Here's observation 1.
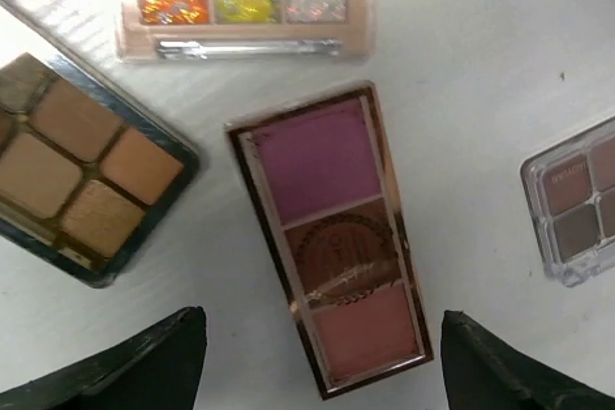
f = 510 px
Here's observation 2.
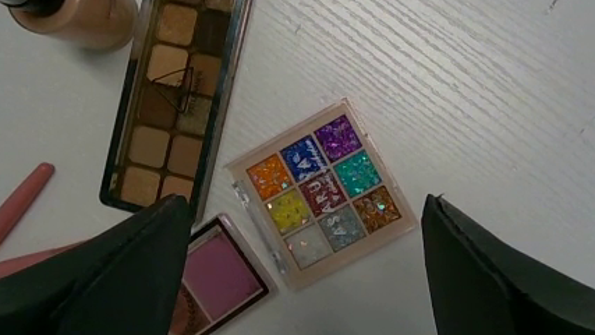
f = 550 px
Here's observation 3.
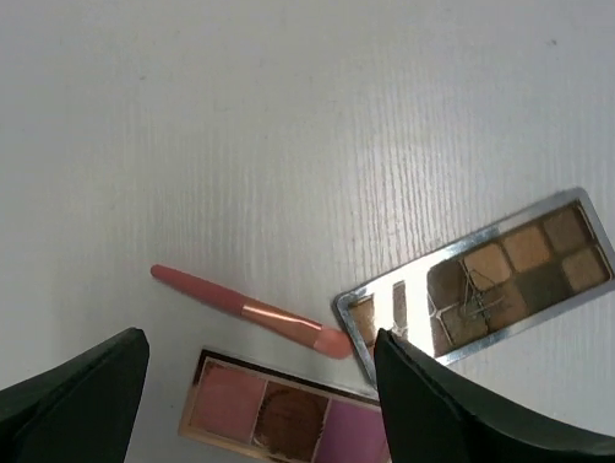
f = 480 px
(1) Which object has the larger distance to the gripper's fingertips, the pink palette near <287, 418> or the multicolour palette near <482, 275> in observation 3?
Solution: multicolour palette
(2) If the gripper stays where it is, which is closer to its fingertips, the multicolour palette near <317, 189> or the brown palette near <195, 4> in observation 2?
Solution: multicolour palette
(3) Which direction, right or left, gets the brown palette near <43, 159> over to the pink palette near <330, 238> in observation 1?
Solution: right
